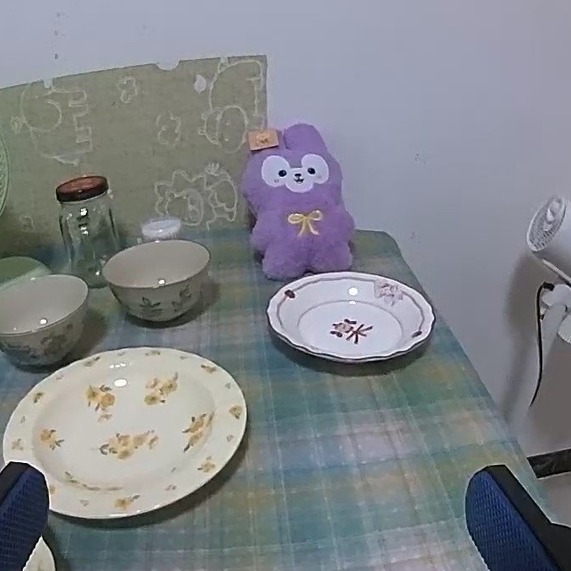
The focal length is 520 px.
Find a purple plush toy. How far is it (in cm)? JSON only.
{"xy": [293, 183], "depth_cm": 65.1}
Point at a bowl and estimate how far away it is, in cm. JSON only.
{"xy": [153, 266], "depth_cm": 61.6}
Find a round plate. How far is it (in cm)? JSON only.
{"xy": [125, 430], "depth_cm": 43.3}
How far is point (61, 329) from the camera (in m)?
0.485
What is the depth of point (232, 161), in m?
0.739
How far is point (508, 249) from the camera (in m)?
0.829
